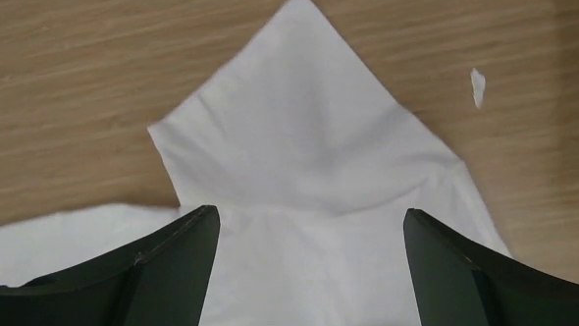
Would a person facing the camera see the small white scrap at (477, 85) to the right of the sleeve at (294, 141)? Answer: no
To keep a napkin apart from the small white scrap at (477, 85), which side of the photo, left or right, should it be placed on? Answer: left
